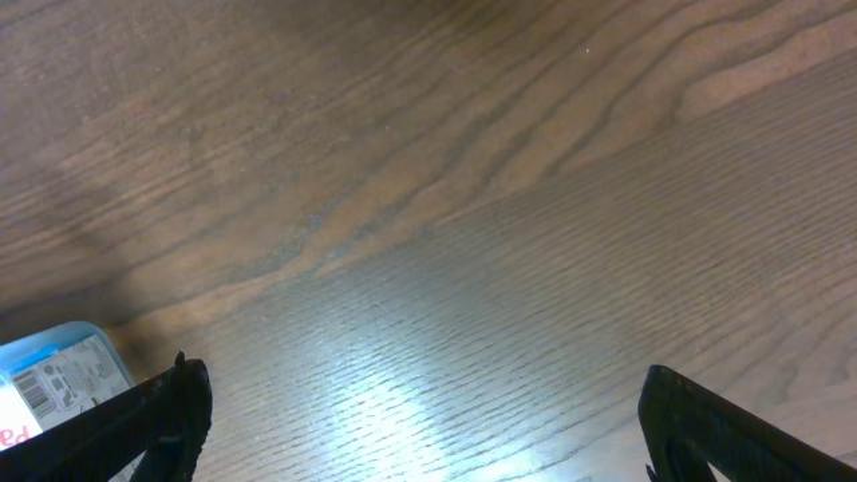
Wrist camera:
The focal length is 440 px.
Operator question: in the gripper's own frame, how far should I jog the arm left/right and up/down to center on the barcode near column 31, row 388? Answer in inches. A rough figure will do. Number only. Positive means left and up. [+7, -3]
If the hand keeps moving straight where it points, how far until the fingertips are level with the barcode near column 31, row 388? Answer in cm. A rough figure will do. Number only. 8
